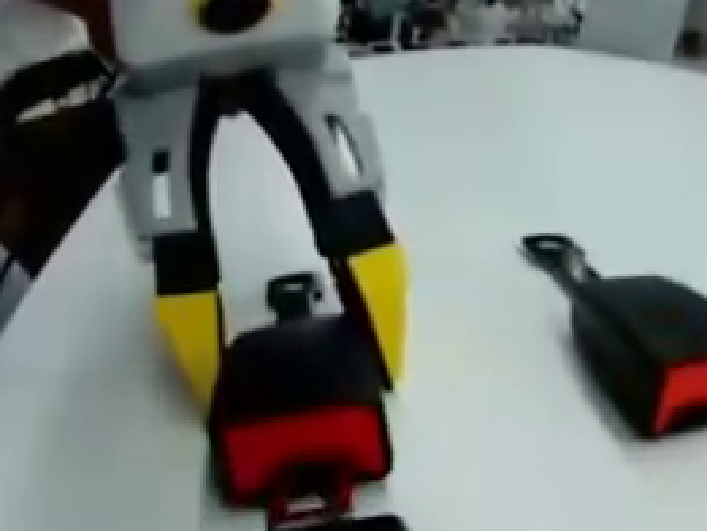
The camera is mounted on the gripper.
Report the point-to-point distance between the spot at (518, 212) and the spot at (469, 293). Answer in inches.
approx 4.4in
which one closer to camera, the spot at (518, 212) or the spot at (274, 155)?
I'd say the spot at (518, 212).
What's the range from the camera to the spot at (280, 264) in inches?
About 12.4in from the camera.
